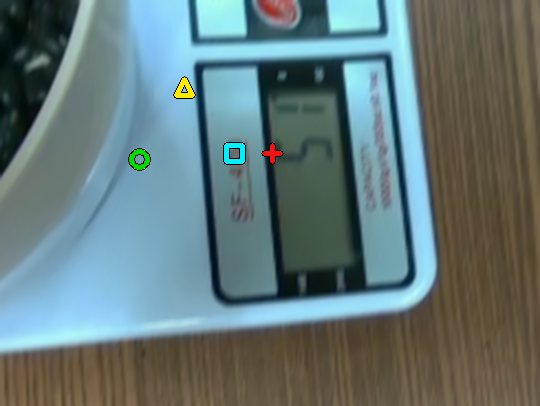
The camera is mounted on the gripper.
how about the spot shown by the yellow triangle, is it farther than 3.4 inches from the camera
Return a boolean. true
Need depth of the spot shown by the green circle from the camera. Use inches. 8.1 inches
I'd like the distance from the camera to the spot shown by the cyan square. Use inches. 8.1 inches
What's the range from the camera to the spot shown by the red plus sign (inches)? 8.1 inches
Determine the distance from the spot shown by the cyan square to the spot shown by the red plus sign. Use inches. 0.4 inches
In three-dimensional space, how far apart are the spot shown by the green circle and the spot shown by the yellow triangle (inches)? 0.9 inches
